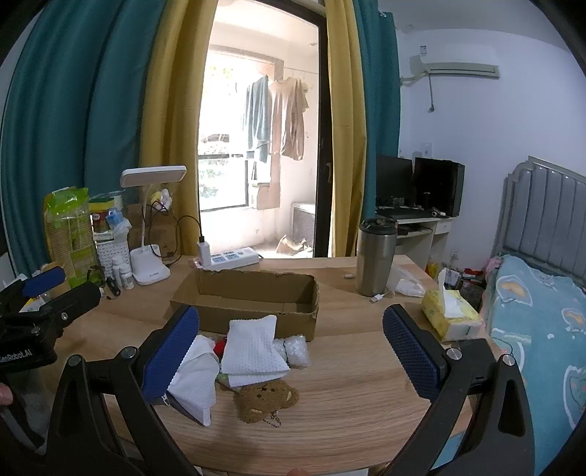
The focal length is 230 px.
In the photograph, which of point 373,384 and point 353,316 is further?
point 353,316

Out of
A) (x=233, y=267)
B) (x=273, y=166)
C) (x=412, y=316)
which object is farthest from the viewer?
(x=273, y=166)

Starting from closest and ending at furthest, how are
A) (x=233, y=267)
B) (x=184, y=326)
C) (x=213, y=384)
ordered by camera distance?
(x=184, y=326) < (x=213, y=384) < (x=233, y=267)

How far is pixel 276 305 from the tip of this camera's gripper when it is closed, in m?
0.342

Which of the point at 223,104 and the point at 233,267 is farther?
the point at 223,104

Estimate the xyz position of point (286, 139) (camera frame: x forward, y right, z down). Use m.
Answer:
(1.776, -0.027, -0.843)

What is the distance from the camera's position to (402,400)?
221 millimetres

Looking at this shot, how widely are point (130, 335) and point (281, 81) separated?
83.23 inches

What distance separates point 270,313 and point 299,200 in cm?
260.7

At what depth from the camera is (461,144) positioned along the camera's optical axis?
145.0 centimetres

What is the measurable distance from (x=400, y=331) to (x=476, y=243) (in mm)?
2175

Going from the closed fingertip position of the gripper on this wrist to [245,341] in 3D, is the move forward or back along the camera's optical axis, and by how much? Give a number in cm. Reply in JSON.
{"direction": "forward", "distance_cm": 14.6}

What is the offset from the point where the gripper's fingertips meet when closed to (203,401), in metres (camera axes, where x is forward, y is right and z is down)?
(0.062, -0.097, 0.146)

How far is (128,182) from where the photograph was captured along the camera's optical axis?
0.352m

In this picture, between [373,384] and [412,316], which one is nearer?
[373,384]

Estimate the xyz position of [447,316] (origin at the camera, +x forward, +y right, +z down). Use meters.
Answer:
(0.298, 0.269, 0.130)

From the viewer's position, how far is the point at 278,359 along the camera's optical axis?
0.251 meters

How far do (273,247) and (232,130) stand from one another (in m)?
1.448

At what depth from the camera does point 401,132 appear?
189.7 centimetres

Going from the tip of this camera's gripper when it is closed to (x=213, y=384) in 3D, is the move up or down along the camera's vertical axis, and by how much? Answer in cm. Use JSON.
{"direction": "down", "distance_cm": 13.3}

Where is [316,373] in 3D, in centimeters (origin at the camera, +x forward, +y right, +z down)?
(28.9, 4.1, 19.7)

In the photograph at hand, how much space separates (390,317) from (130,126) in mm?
907

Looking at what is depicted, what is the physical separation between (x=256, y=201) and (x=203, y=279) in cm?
225.5

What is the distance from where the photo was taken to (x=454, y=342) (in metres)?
0.299

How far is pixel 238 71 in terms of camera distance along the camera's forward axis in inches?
61.87

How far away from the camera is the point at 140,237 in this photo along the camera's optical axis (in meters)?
0.563

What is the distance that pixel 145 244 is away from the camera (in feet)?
1.802
